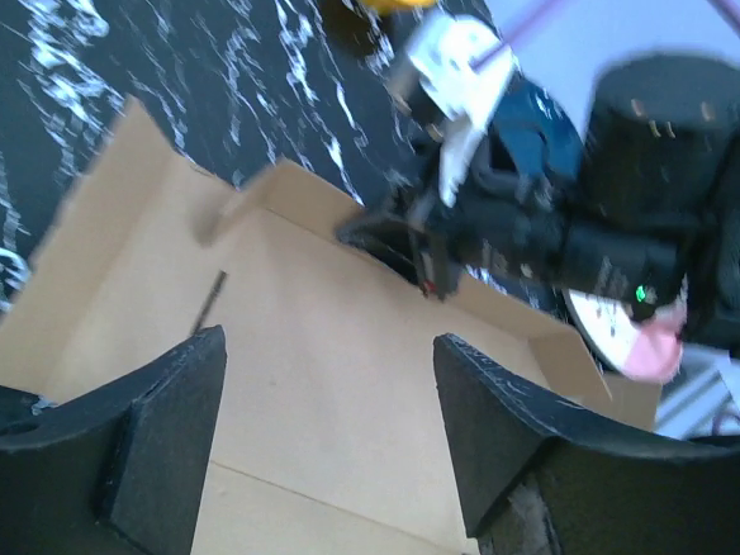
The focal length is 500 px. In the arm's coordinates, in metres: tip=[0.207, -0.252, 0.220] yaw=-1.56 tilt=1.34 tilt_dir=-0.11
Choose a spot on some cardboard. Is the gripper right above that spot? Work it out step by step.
Cardboard: pixel (330, 416)
Spot straight below the gripper: (185, 430)
Gap right in the picture ≈ 0.102 m
Gap up in the picture ≈ 0.018 m
Picture right, in the arm's axes = (cos(yaw), sin(yaw)) = (cos(-1.56), sin(-1.56)) = (0.011, -1.000)
Picture up, in the arm's axes = (-sin(yaw), cos(yaw)) = (1.000, 0.011)
Move = gap right × picture right + gap up × picture up = 0.102 × (0.011, -1.000) + 0.018 × (1.000, 0.011) = (0.019, -0.102) m
Goal = tip + move = (0.207, -0.252) + (0.019, -0.102) = (0.226, -0.354) m
Length of the move = √(0.019² + (-0.102)²) = 0.104 m
Lined up (within 0.02 m)? 0.104 ≥ 0.02, so no
